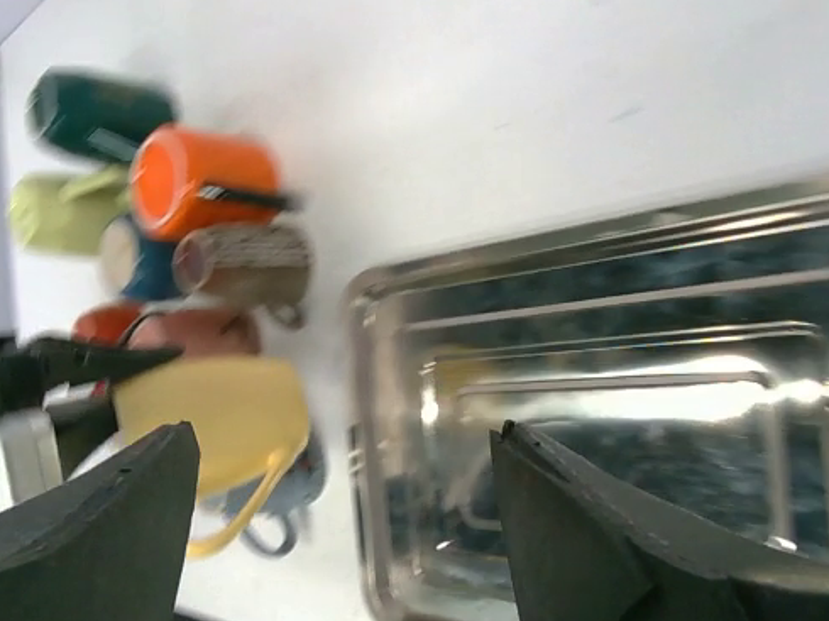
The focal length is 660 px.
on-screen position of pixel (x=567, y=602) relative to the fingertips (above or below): below
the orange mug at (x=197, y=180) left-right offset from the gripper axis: 10.8 cm to the left
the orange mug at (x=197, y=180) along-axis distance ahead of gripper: 31.5 cm
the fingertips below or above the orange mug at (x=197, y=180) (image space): below
